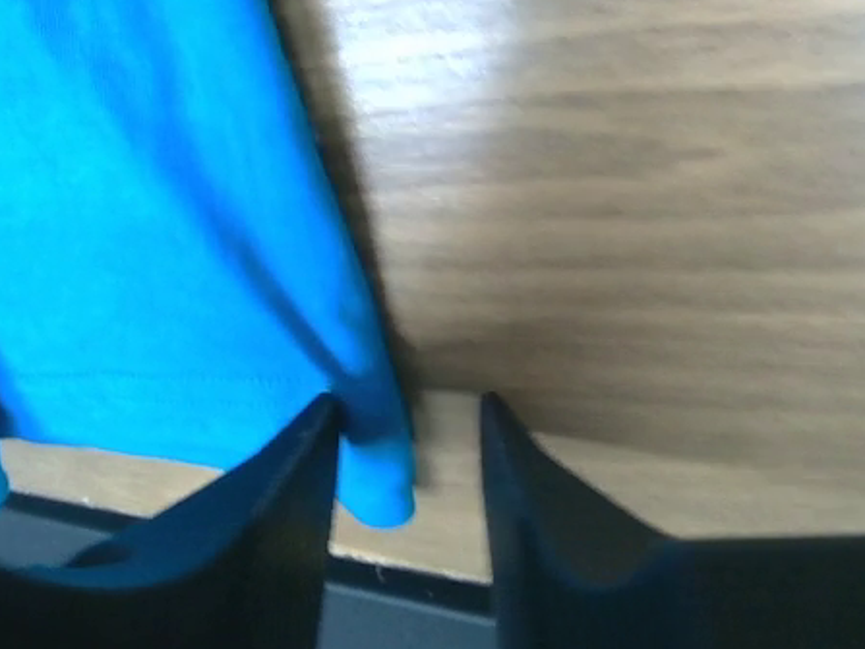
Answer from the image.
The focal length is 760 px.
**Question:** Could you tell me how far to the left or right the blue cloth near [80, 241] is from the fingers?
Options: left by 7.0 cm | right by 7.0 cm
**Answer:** left by 7.0 cm

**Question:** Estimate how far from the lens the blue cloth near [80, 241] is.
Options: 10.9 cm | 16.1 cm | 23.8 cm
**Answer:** 16.1 cm

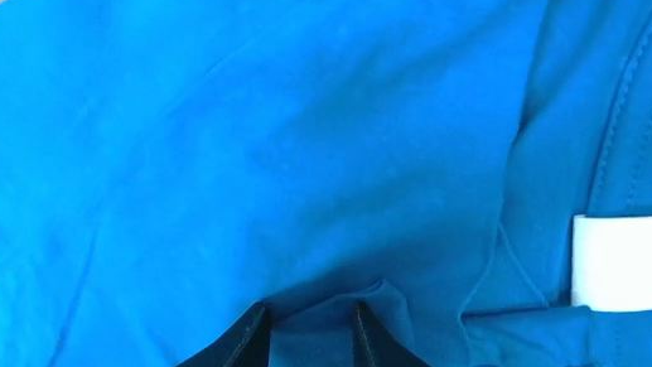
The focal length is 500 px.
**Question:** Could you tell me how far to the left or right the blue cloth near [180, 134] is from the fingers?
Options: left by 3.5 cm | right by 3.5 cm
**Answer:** left by 3.5 cm

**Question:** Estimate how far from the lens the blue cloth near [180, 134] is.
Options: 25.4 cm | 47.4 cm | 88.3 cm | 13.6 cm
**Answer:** 13.6 cm

